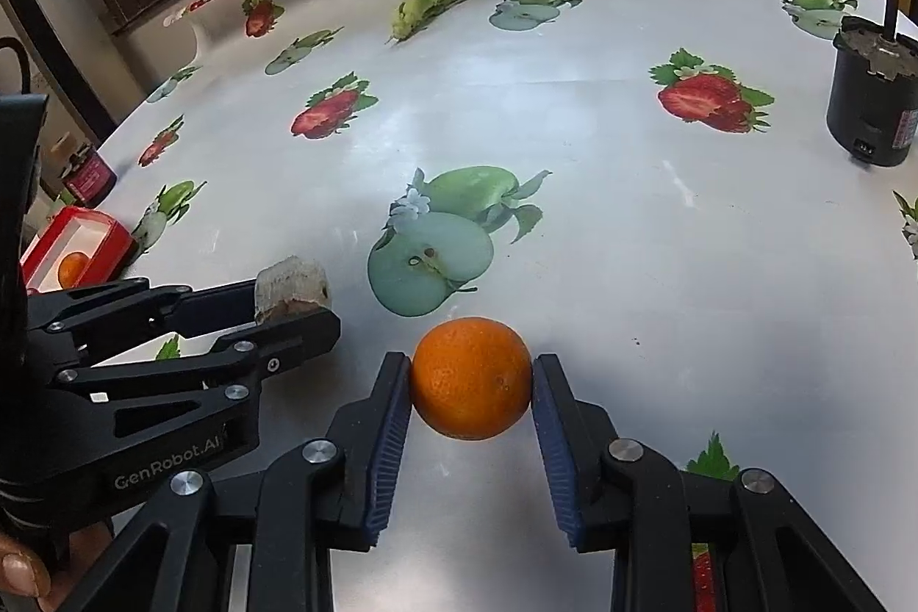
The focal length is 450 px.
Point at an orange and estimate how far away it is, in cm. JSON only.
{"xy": [472, 380], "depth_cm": 11.2}
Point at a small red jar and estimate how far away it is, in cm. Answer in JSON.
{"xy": [90, 179], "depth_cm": 37.3}
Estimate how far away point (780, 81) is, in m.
0.223
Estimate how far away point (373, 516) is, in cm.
6.9
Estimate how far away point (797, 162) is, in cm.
18.3
